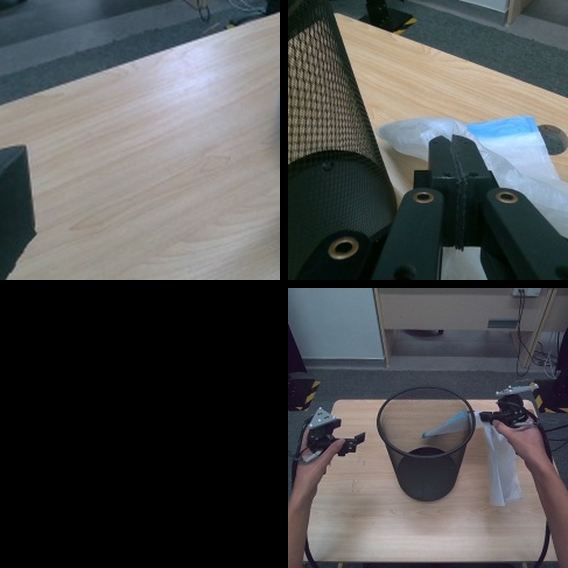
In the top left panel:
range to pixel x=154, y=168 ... 35.1 cm
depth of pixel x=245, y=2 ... 181.9 cm
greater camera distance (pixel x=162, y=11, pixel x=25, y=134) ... Pixel x=162, y=11
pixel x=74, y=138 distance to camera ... 38.1 cm
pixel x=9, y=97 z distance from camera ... 135.9 cm
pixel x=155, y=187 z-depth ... 33.5 cm
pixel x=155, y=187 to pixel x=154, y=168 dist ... 2.3 cm
